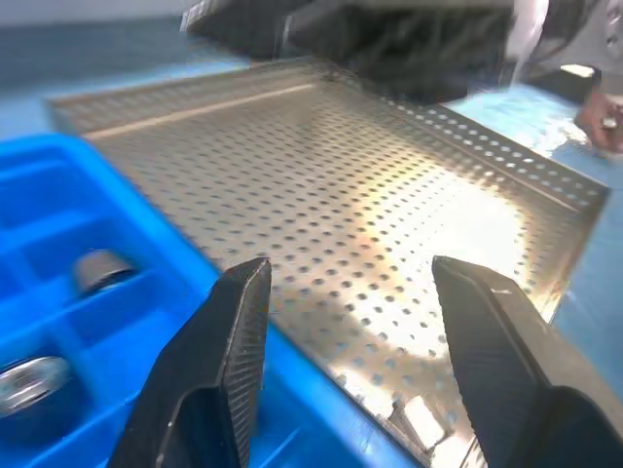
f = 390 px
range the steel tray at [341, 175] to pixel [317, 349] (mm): 199
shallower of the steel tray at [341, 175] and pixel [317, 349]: pixel [317, 349]
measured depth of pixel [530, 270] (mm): 324
